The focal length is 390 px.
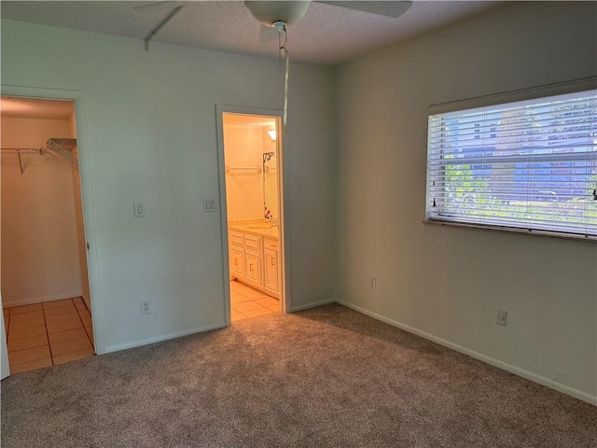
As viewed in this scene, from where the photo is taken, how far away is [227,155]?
5.54 metres

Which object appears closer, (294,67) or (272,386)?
(272,386)

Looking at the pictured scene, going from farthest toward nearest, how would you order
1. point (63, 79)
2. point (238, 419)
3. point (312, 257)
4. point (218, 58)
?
1. point (312, 257)
2. point (218, 58)
3. point (63, 79)
4. point (238, 419)

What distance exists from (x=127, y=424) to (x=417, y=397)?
1.71 meters

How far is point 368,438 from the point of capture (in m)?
2.04

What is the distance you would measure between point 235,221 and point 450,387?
385cm

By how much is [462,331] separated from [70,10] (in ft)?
11.5

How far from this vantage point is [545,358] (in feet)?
8.22

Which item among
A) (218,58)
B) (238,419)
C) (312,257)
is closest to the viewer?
(238,419)

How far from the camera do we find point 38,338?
3477 millimetres

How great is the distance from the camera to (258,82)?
3557mm

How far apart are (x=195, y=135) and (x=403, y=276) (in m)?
2.18

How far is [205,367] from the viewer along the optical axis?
2.83 meters

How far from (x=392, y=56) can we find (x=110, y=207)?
2.62 metres

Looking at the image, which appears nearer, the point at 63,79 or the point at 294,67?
the point at 63,79

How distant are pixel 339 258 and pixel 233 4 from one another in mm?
2623

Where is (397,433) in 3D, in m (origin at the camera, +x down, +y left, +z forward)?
(1.11, -0.53, 2.07)

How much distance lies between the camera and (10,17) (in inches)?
99.8

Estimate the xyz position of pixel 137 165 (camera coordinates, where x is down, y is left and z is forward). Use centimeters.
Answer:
(-46, 128, 309)

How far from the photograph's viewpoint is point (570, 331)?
93.6 inches

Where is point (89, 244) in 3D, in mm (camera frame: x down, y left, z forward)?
(153, 1597, 2969)

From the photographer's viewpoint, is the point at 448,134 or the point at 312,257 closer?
the point at 448,134

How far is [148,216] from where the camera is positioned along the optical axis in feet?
10.4
